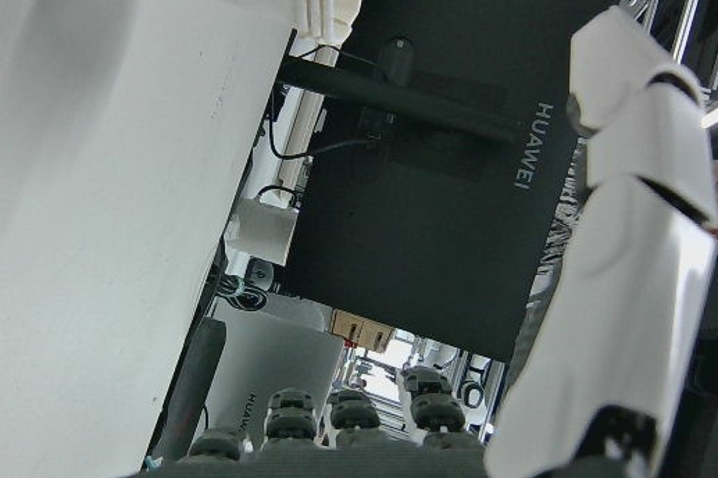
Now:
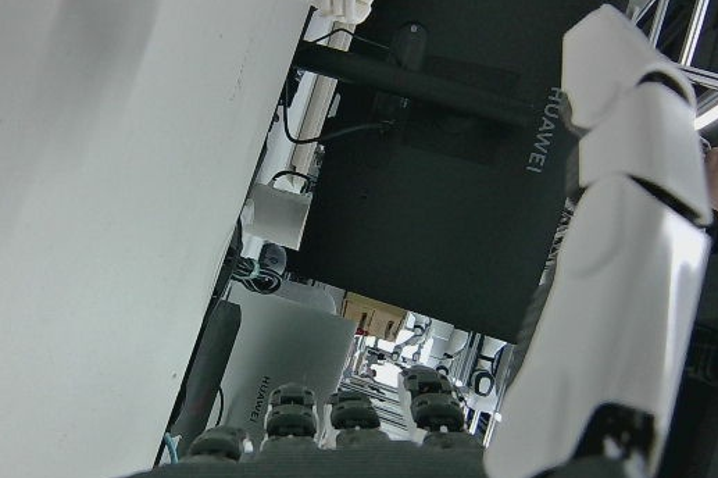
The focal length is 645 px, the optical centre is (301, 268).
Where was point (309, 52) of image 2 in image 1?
[294, 66]
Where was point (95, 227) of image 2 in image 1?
[66, 253]
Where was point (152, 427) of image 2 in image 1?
[131, 453]
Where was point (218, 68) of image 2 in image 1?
[198, 86]
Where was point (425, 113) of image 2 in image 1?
[412, 128]
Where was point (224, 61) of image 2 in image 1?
[204, 79]
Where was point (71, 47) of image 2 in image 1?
[38, 70]
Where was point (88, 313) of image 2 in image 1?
[60, 341]
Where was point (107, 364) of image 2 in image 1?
[82, 392]
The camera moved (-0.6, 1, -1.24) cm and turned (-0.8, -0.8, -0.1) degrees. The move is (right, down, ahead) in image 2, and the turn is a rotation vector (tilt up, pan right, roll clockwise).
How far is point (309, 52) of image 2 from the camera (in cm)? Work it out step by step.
Match in image 1: (294, 66)
Lens distortion: small
Corrected for the turn = (294, 66) rotated by (0.8, 0.8, 0.1) degrees = (303, 56)
Shift in x = 303 - 309 = -6 px, too small to triangulate
Depth: about 74.2 cm
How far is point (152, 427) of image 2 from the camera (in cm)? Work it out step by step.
Match in image 1: (131, 453)
Lens distortion: small
Corrected for the turn = (131, 453) rotated by (0.8, 0.8, 0.1) degrees = (141, 442)
Shift in y = 442 - 427 = 15 px
Pixels from centre = 442 - 268 = 174 px
Depth = (focal length * move down - pixels from centre * move ahead) / shift = (645 * 1 - 174 * (-1.24)) / 15 = (645 - (-215.76)) / 15 = 860.76 / 15 = 57.4 cm
